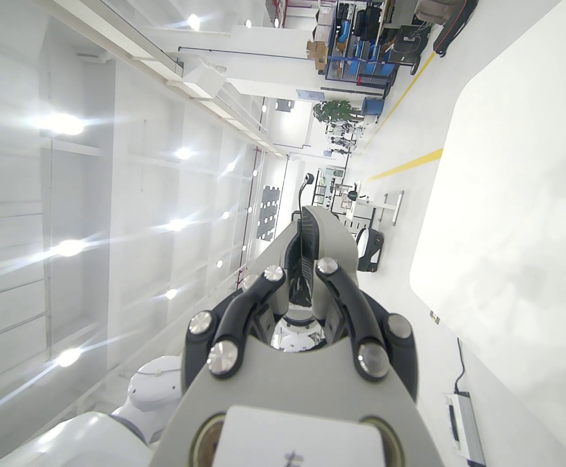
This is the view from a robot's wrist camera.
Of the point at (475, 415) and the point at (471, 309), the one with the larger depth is the point at (475, 415).
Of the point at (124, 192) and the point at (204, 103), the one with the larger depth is the point at (204, 103).
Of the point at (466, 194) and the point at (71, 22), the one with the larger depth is the point at (71, 22).
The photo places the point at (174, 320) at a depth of 5.35m.
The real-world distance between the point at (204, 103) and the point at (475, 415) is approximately 6.85m.
